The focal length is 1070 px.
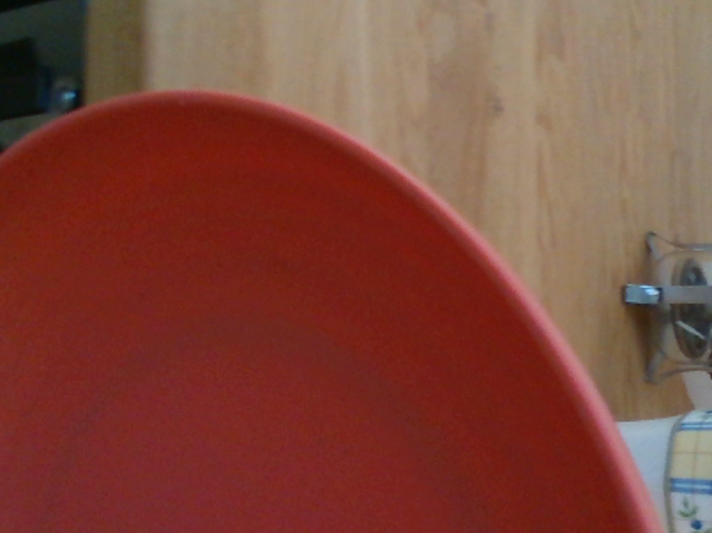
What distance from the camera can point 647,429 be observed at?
492mm

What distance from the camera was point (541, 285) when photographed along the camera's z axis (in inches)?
18.83

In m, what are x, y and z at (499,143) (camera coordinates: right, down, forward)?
(0.060, -0.052, 0.448)

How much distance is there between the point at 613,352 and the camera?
0.547m

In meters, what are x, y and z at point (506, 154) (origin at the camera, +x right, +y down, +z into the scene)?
(0.064, -0.048, 0.453)

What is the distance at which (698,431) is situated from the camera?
0.468 meters

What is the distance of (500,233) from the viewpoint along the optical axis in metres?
0.447

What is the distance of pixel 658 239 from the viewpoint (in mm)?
597

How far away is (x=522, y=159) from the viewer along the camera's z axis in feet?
1.524

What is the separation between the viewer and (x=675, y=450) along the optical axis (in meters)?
0.466

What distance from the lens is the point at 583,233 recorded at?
0.521 meters
